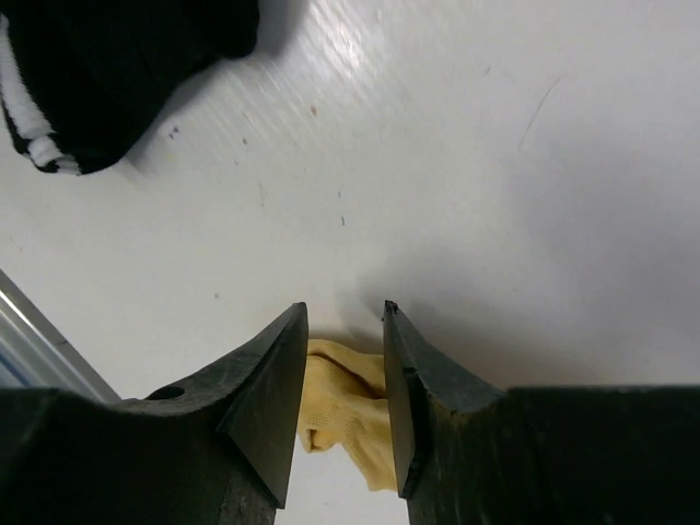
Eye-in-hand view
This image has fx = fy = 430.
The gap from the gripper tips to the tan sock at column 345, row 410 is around 2.0 inches.
